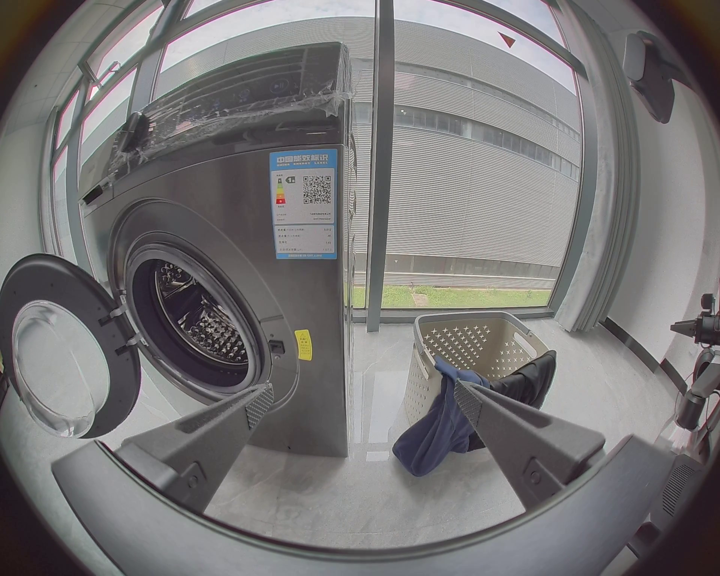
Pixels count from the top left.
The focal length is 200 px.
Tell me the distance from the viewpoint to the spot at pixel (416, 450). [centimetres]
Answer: 37.2
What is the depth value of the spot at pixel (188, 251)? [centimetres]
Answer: 20.8
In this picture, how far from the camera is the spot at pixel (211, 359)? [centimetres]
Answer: 39.1
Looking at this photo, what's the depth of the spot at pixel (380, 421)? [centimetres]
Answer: 58.7
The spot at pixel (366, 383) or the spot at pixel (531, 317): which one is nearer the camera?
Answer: spot at pixel (366, 383)
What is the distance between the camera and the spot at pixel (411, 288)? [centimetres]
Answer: 111.6
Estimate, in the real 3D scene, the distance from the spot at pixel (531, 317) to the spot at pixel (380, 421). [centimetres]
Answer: 134.9
